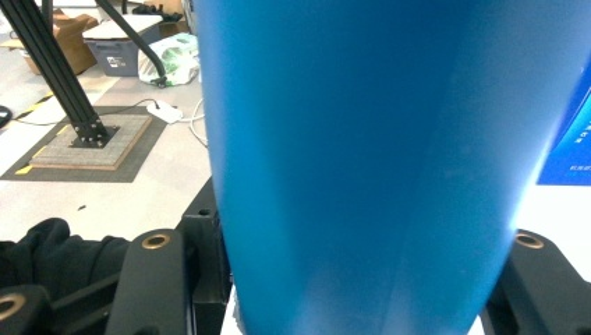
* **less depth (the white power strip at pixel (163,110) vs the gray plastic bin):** the white power strip
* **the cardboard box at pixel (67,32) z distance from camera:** 2076 mm
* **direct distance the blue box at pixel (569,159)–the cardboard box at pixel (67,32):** 2721 mm
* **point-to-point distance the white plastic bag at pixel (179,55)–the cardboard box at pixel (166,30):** 460 mm
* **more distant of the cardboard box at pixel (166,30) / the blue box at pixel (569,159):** the cardboard box
